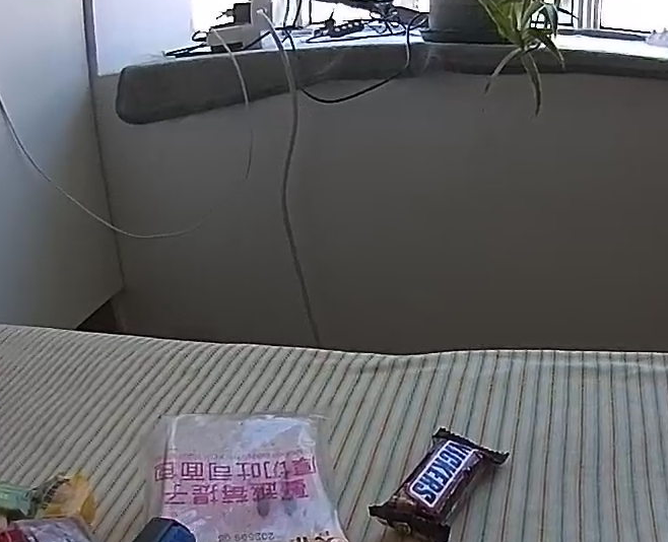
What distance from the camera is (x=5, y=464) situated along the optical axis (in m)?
0.345

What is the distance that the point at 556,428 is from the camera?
0.324 meters

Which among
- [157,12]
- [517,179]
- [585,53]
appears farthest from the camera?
[157,12]

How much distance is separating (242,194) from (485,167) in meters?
0.301

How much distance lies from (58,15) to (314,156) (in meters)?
0.398

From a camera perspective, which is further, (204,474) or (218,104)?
(218,104)

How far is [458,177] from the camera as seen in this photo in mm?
696

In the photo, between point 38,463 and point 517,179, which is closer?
point 38,463

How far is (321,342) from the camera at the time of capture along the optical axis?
32.26 inches

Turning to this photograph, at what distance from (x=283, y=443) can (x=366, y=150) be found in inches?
19.15

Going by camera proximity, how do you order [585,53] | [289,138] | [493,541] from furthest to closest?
[289,138] → [585,53] → [493,541]

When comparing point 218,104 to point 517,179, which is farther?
point 218,104

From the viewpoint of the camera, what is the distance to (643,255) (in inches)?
26.35

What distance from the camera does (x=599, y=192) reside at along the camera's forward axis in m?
0.659

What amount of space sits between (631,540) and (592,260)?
49.5 cm

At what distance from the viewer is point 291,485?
25.6 cm

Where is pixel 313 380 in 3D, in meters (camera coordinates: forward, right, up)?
(0.401, -0.014, -0.070)

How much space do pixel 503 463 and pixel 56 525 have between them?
0.226 meters

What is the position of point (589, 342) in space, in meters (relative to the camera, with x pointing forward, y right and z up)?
(0.723, 0.314, -0.085)

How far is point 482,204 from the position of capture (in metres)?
0.700

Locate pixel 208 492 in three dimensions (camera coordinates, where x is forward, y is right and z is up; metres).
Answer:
(0.249, -0.055, -0.091)

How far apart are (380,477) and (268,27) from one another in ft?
2.059

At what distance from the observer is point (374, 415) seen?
359 mm
